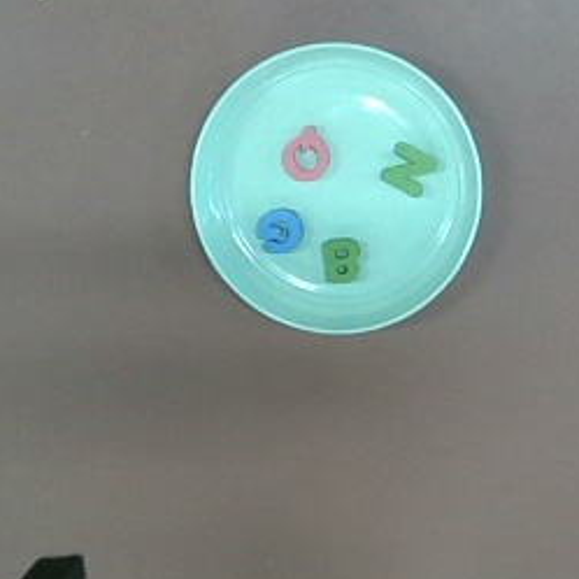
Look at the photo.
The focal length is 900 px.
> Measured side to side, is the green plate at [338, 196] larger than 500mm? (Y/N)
N
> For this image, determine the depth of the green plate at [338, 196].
635mm
